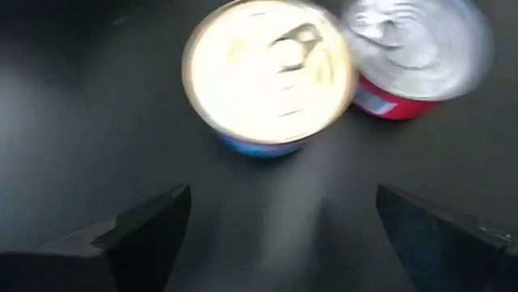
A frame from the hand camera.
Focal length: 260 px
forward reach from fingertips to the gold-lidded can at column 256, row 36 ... 4.7 cm.
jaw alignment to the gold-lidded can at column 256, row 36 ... Left 1.3 cm; up 6.4 cm.
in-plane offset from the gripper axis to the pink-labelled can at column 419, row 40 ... Right 8.2 cm; up 6.3 cm.
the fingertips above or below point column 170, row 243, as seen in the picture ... Above.
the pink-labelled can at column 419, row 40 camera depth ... 15.2 cm.
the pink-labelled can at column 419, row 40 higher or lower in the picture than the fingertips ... Higher.
